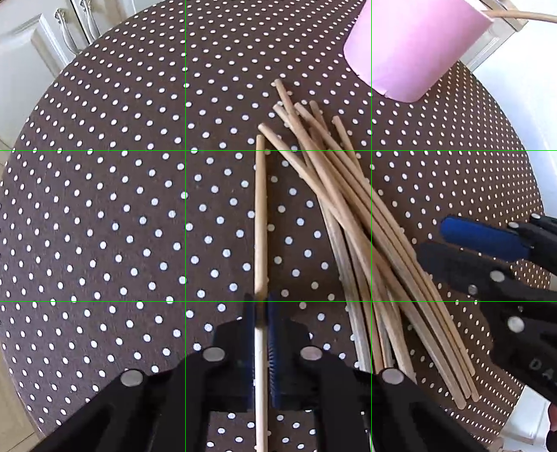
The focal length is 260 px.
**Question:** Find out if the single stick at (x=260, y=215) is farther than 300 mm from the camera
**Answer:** no

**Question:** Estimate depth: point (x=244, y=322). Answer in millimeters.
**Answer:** approximately 97 mm

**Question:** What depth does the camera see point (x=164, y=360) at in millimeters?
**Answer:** approximately 112 mm

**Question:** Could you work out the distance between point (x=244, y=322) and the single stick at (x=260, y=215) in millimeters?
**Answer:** approximately 56 mm

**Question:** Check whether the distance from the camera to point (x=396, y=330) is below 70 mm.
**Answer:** no

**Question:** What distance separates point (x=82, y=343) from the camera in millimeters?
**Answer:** approximately 103 mm

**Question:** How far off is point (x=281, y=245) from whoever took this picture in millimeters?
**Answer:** approximately 138 mm

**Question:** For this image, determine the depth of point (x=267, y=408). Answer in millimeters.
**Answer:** approximately 117 mm

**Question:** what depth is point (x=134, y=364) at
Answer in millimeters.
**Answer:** approximately 108 mm

